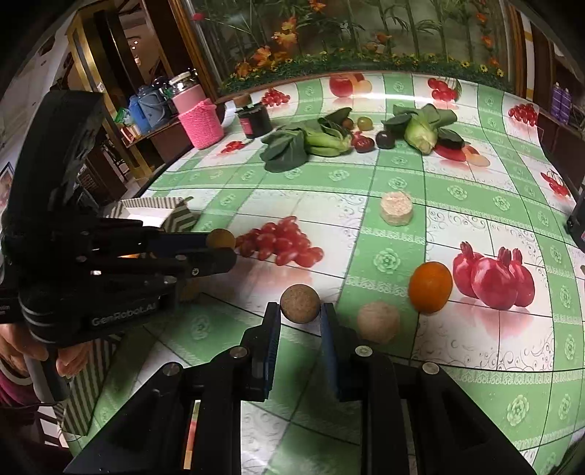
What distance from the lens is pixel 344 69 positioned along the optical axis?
85.5 centimetres

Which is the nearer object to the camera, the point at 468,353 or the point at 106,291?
the point at 106,291

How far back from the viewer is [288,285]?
171 mm

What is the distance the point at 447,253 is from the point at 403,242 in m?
0.039

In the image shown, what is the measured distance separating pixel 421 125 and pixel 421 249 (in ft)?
0.609

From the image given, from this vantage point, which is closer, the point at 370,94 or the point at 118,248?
the point at 118,248

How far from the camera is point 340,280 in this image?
0.163 metres

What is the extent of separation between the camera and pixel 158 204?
264mm

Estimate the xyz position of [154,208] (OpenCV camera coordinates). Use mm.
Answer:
(-210, -63, 276)

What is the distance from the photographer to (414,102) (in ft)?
1.057

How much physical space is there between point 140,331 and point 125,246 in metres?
0.099

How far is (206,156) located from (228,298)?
0.347 meters

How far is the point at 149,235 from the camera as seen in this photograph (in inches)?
5.54

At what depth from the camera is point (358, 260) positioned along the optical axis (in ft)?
0.557

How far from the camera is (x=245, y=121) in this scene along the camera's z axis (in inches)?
14.33

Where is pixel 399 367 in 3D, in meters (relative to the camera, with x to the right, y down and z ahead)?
(0.038, 0.044, 0.070)

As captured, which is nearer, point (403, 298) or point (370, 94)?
point (403, 298)
